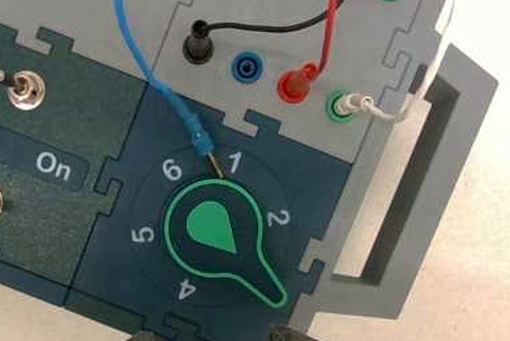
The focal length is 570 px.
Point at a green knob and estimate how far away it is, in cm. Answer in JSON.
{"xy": [211, 234], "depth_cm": 23.3}
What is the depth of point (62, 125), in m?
0.251
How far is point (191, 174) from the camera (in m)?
0.252
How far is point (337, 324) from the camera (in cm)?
34.2
